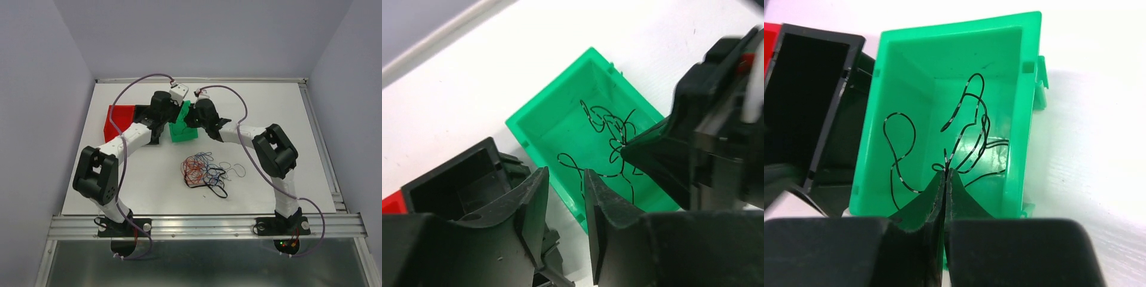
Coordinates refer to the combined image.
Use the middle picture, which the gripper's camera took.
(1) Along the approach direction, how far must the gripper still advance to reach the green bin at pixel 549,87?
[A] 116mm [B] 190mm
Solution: A
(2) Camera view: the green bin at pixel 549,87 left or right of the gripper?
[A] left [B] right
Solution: A
